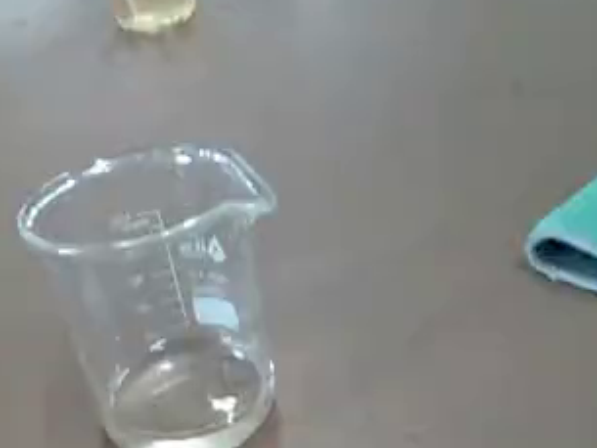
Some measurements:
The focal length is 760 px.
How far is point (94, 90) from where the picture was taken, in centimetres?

52.6 centimetres.

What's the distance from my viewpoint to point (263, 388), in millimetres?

214 millimetres.

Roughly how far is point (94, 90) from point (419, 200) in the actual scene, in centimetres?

29.2 centimetres.

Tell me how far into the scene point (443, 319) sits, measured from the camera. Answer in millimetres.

247 millimetres.

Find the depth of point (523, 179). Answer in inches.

12.8 inches.

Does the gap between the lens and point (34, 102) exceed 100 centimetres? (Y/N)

N.

